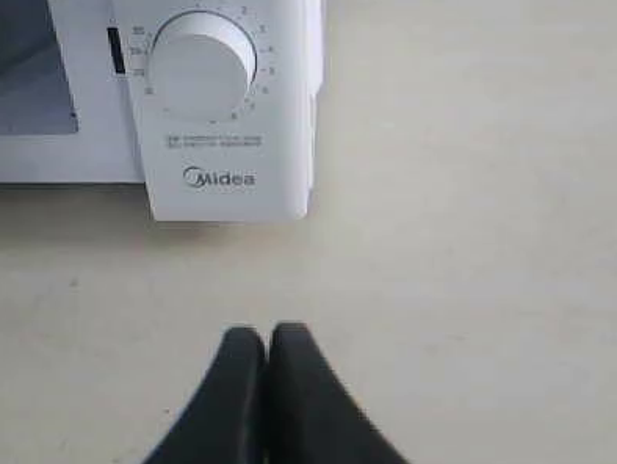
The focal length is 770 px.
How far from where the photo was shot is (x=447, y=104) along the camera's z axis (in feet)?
1.681

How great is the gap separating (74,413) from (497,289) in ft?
0.659

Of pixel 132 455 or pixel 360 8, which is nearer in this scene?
pixel 132 455

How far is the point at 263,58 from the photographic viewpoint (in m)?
0.328

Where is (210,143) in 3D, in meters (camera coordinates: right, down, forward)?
(-0.046, -0.042, 0.361)

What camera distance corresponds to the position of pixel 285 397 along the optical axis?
0.094 metres

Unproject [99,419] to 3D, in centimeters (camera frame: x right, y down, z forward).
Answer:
(-8.7, 7.7, 32.4)

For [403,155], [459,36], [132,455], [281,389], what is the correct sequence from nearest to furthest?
[281,389], [132,455], [403,155], [459,36]

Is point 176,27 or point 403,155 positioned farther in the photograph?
point 403,155

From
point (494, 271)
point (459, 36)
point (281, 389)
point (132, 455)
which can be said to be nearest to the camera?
point (281, 389)

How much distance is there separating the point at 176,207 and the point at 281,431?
0.305 m

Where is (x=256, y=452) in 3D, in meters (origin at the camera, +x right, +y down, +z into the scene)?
(-0.006, 0.025, 0.089)

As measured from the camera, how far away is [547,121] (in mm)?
491

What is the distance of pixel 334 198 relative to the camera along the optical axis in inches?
17.20

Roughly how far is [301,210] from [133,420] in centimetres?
13.1

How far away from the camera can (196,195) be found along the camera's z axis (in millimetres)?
383

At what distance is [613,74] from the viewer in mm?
536

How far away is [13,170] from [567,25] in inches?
16.60

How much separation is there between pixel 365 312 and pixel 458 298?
45 millimetres

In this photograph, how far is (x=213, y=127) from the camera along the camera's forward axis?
0.354 metres

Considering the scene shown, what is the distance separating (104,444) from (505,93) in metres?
0.346

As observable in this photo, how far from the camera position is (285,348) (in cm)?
10.8

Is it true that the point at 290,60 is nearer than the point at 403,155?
Yes
